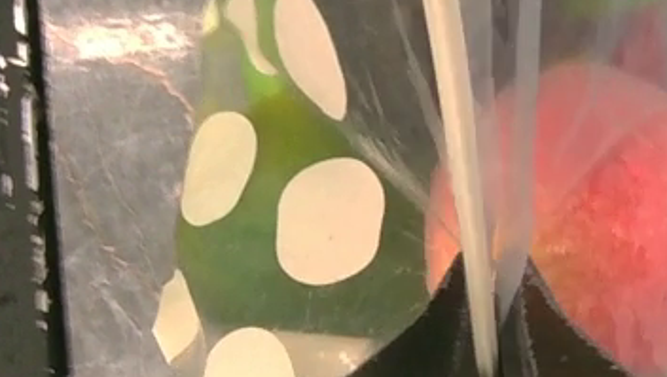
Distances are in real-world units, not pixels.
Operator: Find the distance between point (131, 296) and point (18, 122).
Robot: About 2.8 inches.
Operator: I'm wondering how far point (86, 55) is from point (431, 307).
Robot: About 9.1 inches.
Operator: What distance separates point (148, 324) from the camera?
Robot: About 12.0 inches.
